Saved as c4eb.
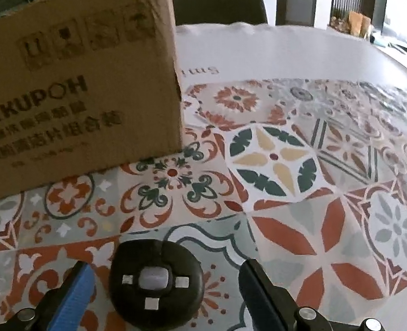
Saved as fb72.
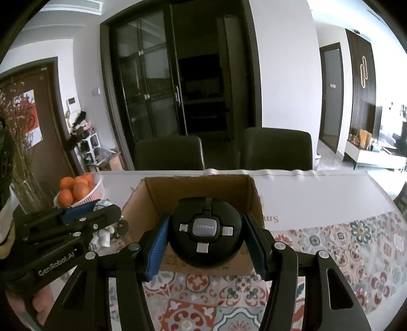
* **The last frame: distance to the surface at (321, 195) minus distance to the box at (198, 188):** 0.094m
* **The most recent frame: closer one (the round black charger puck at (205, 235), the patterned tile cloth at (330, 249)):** the round black charger puck
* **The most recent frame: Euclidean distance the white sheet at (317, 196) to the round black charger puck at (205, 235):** 0.491m
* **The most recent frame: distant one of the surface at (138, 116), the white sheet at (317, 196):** the surface at (138, 116)
